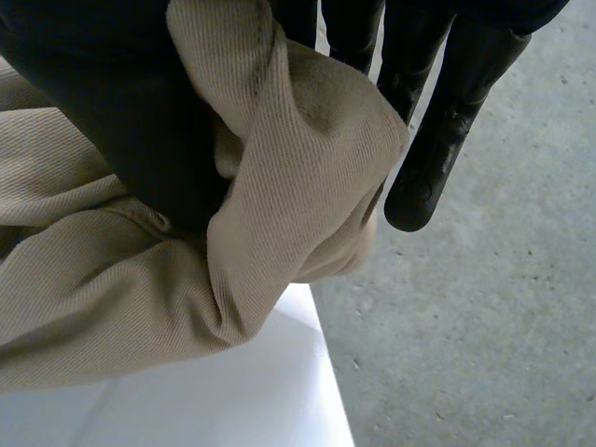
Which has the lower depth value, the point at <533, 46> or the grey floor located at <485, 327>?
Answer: The point at <533, 46>
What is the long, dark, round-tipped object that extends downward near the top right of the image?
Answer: It is a black finger of the robotic hand.
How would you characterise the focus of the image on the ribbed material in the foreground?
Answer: Reasonably sharp.
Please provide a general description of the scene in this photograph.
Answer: A black robotic hand with several fingers is positioned around a piece of folded tan fabric. The fabric lies partly over a smooth white surface, and a speckled grey floor is visible beyond its edge.
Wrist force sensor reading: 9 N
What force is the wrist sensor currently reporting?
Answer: The wrist force sensor is reporting 9 N.
